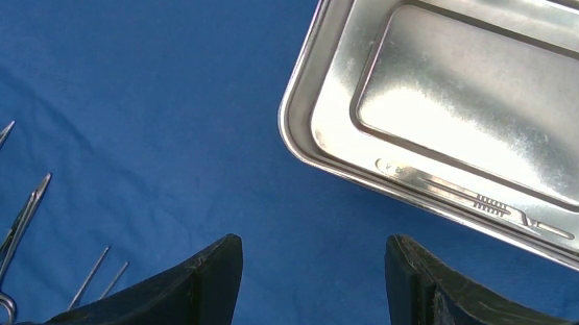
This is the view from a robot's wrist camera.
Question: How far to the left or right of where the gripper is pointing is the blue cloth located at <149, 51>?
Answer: 12.8 cm to the left

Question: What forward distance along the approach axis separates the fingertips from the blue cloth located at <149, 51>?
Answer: approx. 19.9 cm

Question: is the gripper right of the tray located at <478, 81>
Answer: no

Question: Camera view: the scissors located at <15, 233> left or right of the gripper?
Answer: left

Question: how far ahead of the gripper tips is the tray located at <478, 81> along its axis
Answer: approx. 14.5 cm

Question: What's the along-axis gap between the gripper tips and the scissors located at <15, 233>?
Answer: approx. 11.0 cm

